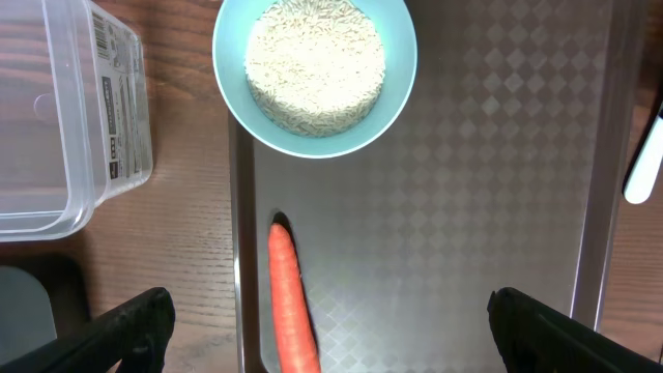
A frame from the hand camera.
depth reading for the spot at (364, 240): 0.27 metres
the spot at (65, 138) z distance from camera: 0.15 metres
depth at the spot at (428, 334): 0.28 metres
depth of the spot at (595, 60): 0.26 metres
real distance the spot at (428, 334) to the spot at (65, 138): 0.28 metres
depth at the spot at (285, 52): 0.23 metres
